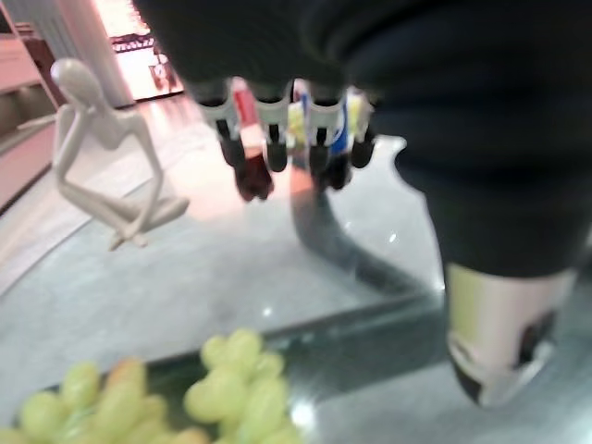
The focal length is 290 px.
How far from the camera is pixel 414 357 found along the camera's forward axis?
211 millimetres

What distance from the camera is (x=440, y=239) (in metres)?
0.067

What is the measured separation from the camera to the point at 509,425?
168 mm

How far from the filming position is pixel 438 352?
0.699 feet

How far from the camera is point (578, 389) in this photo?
0.176 m

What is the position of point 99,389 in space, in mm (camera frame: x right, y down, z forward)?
(-120, 92, 173)

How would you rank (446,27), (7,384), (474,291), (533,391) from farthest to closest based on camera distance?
(7,384), (533,391), (474,291), (446,27)

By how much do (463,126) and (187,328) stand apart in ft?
0.896

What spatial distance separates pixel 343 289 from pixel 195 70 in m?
0.229

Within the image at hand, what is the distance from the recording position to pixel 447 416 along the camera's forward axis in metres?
0.176

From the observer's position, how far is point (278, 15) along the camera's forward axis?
6.1cm

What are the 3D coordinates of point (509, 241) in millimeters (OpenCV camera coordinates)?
(40, 1, 55)

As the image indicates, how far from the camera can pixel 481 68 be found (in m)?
0.044

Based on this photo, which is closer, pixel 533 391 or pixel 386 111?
pixel 386 111

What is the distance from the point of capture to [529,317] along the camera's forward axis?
66 millimetres

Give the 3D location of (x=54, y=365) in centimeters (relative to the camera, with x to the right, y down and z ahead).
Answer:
(-21.5, 11.3, 25.3)

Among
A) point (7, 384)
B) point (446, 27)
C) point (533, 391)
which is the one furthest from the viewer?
point (7, 384)

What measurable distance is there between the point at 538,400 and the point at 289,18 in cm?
23.8

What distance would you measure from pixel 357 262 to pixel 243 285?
4.81 inches

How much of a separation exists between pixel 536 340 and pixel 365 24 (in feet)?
0.259

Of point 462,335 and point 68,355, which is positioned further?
point 68,355

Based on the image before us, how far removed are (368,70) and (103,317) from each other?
0.334 m
